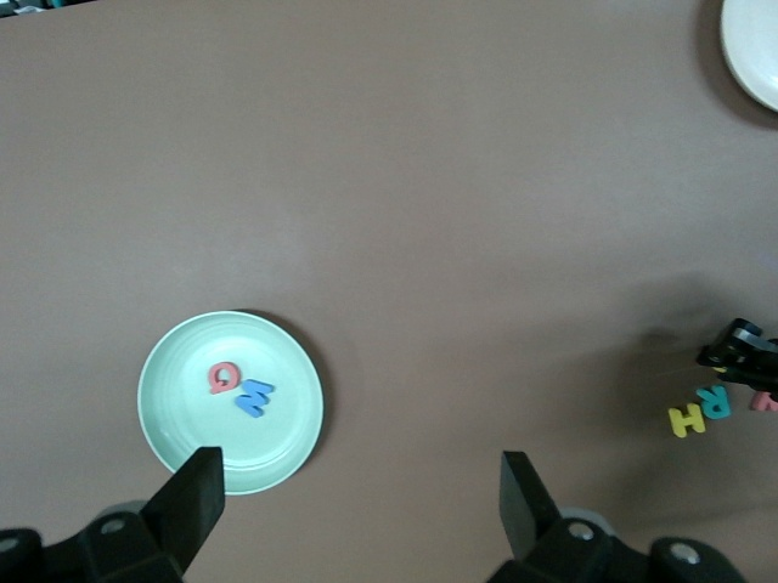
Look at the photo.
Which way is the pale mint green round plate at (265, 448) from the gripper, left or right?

That's left.

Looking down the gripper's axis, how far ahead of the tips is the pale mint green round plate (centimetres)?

It's 34.2 cm.

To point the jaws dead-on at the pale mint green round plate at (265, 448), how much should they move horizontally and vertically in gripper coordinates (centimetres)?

Move 13.0 cm left and 13.6 cm down.

